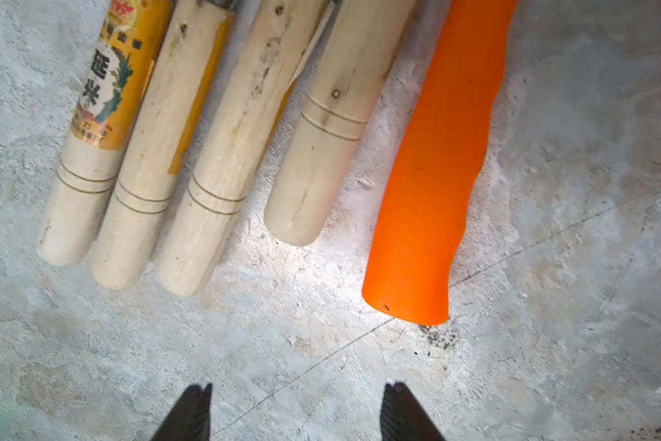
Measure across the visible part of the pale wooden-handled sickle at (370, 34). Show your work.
True span ≈ 2.0 cm
Opposite edges: (336, 20), (397, 45)
Apparent span = √((397 - 336)² + (45 - 20)²) = 66 px
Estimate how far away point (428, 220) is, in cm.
13.4
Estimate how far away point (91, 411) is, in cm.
24.9
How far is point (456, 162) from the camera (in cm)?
12.9
